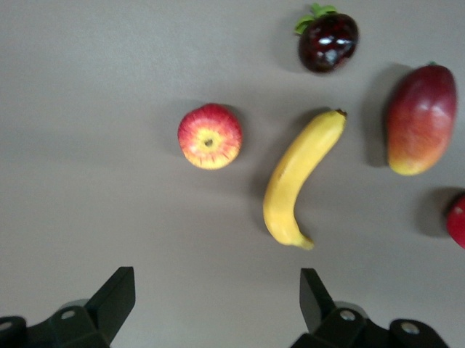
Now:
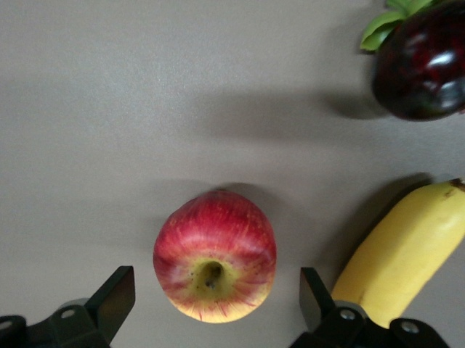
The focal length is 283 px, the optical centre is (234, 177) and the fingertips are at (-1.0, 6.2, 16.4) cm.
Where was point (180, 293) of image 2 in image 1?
[191, 148]
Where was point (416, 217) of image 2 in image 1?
[315, 126]
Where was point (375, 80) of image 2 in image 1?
[298, 49]
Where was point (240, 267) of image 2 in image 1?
[223, 135]
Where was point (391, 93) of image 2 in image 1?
[304, 56]
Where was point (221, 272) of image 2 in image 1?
[212, 142]
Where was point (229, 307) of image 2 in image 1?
[216, 157]
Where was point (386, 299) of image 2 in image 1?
[297, 168]
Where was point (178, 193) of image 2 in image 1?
[187, 106]
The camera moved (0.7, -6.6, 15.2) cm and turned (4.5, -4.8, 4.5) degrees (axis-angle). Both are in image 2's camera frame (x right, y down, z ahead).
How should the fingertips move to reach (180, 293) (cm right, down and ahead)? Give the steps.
Same point in image 1: (191, 148)
Lens distortion: small
Without the rotation = (191, 148) rotated by (-4.5, 4.8, -4.5) degrees = (214, 173)
Disparity in y = 173 − 293 = -120 px
Pixels from centre = 173 − 177 = -4 px
Depth = (focal length × move down − pixels from centre × move ahead) / disparity = (283 × (-6.6) − (-4) × 15.2) / (-120) = (-1867.8 − (-60.8)) / (-120) = -1807 / (-120) = 15.1 cm
Right of the camera = (x − centre x) × depth / focal length = (180 − 234) × 15.1 / 283 = -2.9 cm
Down from the camera = (y − centre y) × depth / focal length = (293 − 177) × 15.1 / 283 = 6.2 cm
From the fingertips = (right, down, depth) − fingertips = (-2.9, 6.2, 15.1) − (-1.0, 6.2, 16.4) = (-1.9, 0.0, -1.3) cm
If I closed now, would that point be between the fingertips? yes
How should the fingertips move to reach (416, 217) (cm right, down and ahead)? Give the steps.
Same point in image 1: (315, 126)
Lens distortion: small
Without the rotation = (315, 126) rotated by (-4.5, 4.8, -4.5) degrees = (337, 140)
Disparity in x = 337 − 416 = -79 px
Pixels from centre = 337 − 234 = 103 px
Depth = (focal length × move right − pixels from centre × move ahead) / disparity = (283 × 0.7 − 103 × 15.2) / (-79) = (198.1 − 1565.6) / (-79) = -1367.5 / (-79) = 17.3 cm
Right of the camera ≈ 11.3 cm
Down from the camera ≈ 2.5 cm
From the fingertips = (right, down, depth) − fingertips = (11.3, 2.5, 17.3) − (-1.0, 6.2, 16.4) = (12.3, -3.7, 0.9) cm
If I closed now, would that point be between the fingertips? no
